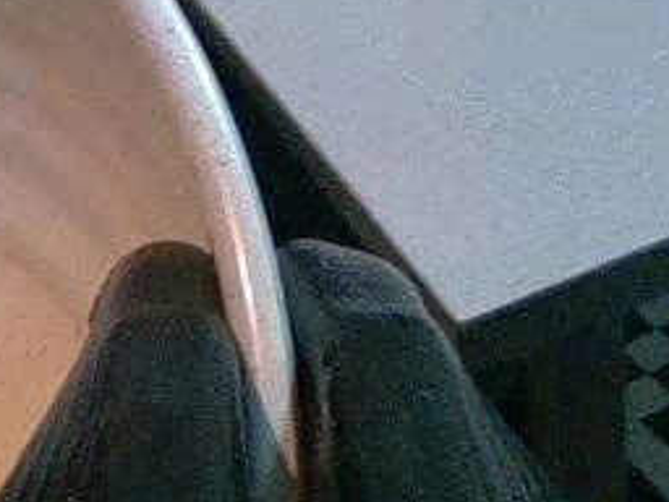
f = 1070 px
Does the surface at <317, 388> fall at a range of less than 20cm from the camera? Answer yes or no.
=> yes
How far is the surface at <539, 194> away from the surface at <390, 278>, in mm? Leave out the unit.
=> 207
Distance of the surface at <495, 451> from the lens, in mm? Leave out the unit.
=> 68
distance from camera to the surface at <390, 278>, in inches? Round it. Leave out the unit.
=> 3
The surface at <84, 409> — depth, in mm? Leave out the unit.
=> 67
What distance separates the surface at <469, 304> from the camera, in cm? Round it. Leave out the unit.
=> 26
